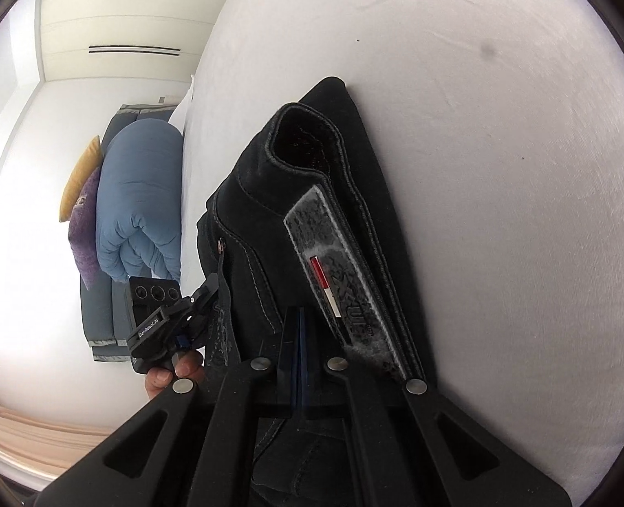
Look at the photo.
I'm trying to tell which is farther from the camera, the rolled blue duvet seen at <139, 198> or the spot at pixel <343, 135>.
the rolled blue duvet seen at <139, 198>
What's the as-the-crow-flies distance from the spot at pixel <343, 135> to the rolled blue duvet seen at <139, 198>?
99.0 cm
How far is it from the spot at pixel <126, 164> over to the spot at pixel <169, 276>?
56.2 cm
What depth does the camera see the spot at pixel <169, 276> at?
104.2 cm
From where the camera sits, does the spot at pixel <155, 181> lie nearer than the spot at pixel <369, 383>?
no
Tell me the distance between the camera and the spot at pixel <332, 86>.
10.8 cm
